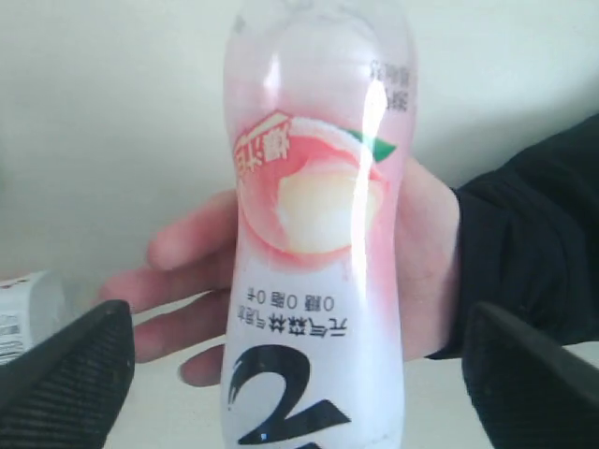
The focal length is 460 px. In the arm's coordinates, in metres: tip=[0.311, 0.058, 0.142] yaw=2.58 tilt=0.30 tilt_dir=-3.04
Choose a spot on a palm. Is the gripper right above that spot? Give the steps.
Palm: at (188, 253)
Going straight down, the gripper lands at: (303, 336)
Error right in the picture ≈ -0.028 m
Error up in the picture ≈ 0.009 m
Picture right, in the arm's axes = (cos(yaw), sin(yaw)) = (cos(2.58), sin(2.58)) = (-0.846, 0.533)
Picture up, in the arm's axes = (-sin(yaw), cos(yaw)) = (-0.533, -0.846)
Move = error right × picture right + error up × picture up = -0.028 × (-0.846, 0.533) + 0.009 × (-0.533, -0.846) = (0.019, -0.023) m
Target = tip + move = (0.311, 0.058) + (0.019, -0.023) = (0.330, 0.035) m
Length of the move = √(0.019² + (-0.023)²) = 0.030 m
Lined up (within 0.02 m)? 0.030 ≥ 0.02, so no
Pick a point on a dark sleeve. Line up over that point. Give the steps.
Dark sleeve: at (533, 243)
Going straight down, the gripper lands at: (303, 336)
Error right in the picture ≈ 0.110 m
Error up in the picture ≈ 0.009 m
Picture right, in the arm's axes = (cos(yaw), sin(yaw)) = (cos(2.58), sin(2.58)) = (-0.846, 0.533)
Picture up, in the arm's axes = (-sin(yaw), cos(yaw)) = (-0.533, -0.846)
Move = error right × picture right + error up × picture up = 0.110 × (-0.846, 0.533) + 0.009 × (-0.533, -0.846) = (-0.098, 0.051) m
Target = tip + move = (0.311, 0.058) + (-0.098, 0.051) = (0.213, 0.109) m
Length of the move = √((-0.098)² + 0.051²) = 0.110 m
Lined up to begin with (within 0.02 m)? 0.110 ≥ 0.02, so no
